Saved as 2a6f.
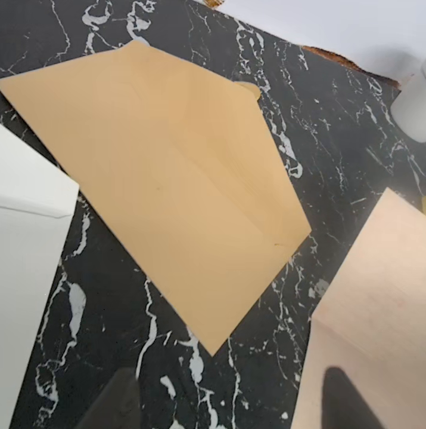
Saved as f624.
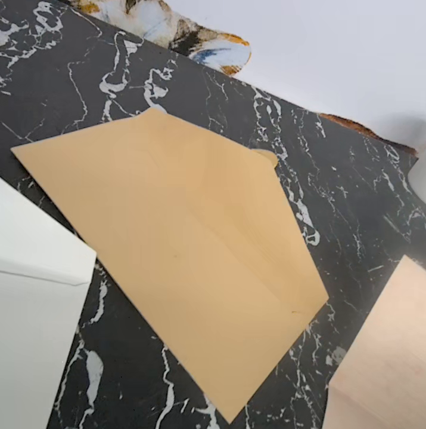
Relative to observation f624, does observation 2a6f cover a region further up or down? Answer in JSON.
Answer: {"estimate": "down"}
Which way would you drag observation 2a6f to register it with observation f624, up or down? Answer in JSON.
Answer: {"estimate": "down"}
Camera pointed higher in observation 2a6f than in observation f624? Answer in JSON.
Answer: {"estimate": "no"}
